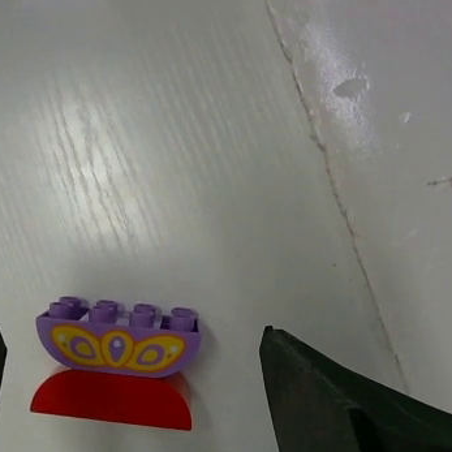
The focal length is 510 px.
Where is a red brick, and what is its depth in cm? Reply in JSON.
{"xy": [110, 401], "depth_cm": 20.4}
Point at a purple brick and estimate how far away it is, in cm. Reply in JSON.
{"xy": [117, 340], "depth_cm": 19.5}
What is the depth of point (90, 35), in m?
0.210
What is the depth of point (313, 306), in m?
0.215
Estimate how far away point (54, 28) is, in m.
0.210
